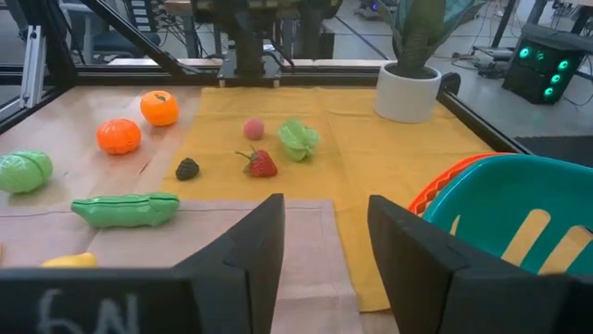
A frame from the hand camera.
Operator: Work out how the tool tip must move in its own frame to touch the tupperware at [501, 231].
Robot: Right: 17.1 cm, down: 9.0 cm and forward: 13.1 cm
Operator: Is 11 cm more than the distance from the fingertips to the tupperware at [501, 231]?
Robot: No
